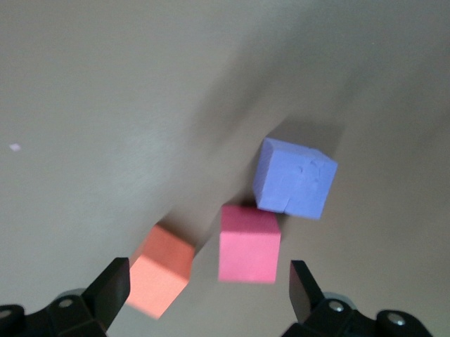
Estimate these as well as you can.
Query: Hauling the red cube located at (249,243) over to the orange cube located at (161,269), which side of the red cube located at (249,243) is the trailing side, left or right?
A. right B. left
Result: A.
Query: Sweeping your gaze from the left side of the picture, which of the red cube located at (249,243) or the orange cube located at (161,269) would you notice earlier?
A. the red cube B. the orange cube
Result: B.
